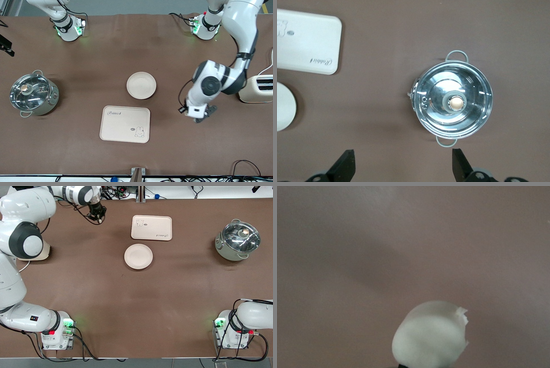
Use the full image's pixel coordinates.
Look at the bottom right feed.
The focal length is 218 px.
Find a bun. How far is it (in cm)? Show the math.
Position in the image: (430, 342)
Opposite edges: (396, 331), (451, 364)
Size in the image = √((451 - 396)² + (364 - 331)²) = 64 px
Actual size ≈ 3.9 cm
Depth = focal length × actual size / size in the image = 218 × 3.9 / 64 = 13.3 cm
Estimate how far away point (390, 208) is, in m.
0.286
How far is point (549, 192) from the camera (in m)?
0.274
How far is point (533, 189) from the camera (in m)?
0.274
